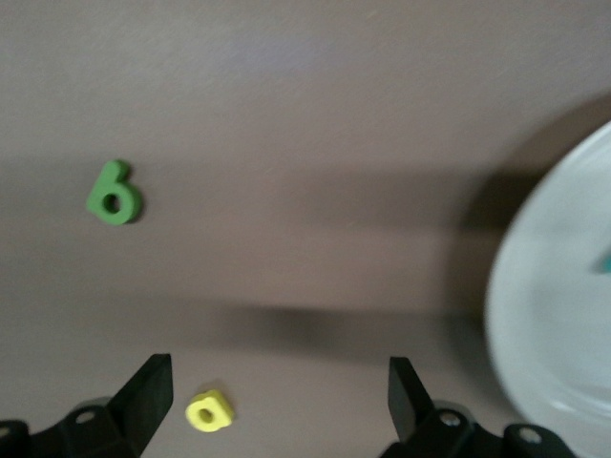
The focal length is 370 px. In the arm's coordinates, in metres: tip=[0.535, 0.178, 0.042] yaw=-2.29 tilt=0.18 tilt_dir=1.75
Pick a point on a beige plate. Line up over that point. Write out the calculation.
Beige plate: pixel (564, 315)
Going straight down, the gripper lands at: (297, 312)
Gap right in the picture: about 0.140 m
Gap up in the picture: about 0.007 m
Picture right, in the arm's axes = (cos(yaw), sin(yaw)) = (cos(-2.29), sin(-2.29)) = (-0.659, -0.752)
Picture up, in the arm's axes = (-sin(yaw), cos(yaw)) = (0.752, -0.659)
Move = gap right * picture right + gap up * picture up = 0.140 * (-0.659, -0.752) + 0.007 * (0.752, -0.659) = (-0.087, -0.110) m
Target = tip + move = (0.535, 0.178) + (-0.087, -0.110) = (0.448, 0.068) m
Distance to move = sqrt((-0.087)^2 + (-0.110)^2) = 0.140 m
Lined up before the move (within 0.02 m)? 0.140 >= 0.02, so no
